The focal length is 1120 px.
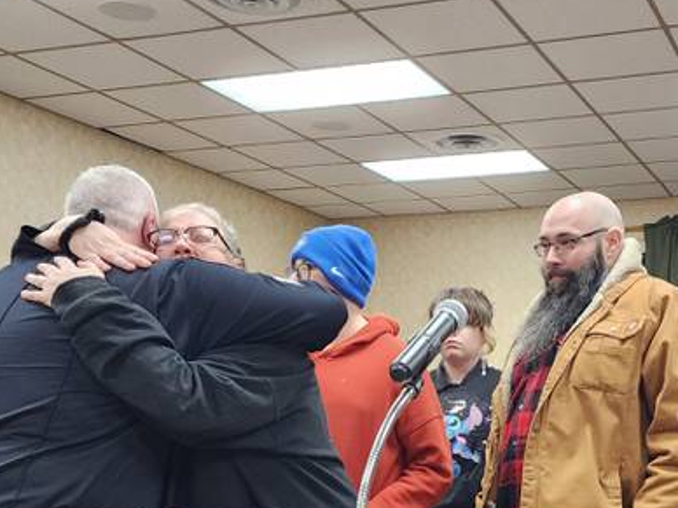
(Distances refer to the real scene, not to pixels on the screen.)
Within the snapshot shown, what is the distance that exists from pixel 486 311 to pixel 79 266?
7.71ft

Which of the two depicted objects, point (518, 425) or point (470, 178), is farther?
point (470, 178)

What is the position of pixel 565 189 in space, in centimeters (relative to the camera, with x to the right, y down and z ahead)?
(162, -46, 808)

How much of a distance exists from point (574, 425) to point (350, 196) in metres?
6.39

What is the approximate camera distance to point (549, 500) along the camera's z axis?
2.12 metres

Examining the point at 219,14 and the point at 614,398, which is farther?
the point at 219,14

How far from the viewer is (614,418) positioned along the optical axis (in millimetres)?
2149

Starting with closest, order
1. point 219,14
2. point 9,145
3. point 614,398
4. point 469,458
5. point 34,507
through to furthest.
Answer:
point 34,507 < point 614,398 < point 469,458 < point 219,14 < point 9,145

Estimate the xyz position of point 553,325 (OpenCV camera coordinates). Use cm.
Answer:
(45, 15, 237)

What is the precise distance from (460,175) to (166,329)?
243 inches

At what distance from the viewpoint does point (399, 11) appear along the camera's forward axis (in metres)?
4.68

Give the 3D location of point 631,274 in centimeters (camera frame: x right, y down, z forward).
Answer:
(60, 4, 230)

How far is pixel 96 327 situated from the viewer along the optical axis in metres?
1.55

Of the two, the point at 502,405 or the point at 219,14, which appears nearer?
the point at 502,405

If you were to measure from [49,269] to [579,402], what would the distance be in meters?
1.07

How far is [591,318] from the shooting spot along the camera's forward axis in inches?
87.8

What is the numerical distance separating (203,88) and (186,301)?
4.24 meters

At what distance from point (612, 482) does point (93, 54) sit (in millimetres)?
3847

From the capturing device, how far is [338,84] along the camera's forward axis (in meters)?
5.70

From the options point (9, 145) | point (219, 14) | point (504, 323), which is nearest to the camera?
point (219, 14)

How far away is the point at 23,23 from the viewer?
492 cm

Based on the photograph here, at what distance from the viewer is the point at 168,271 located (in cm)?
170

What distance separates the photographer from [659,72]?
5.38 meters
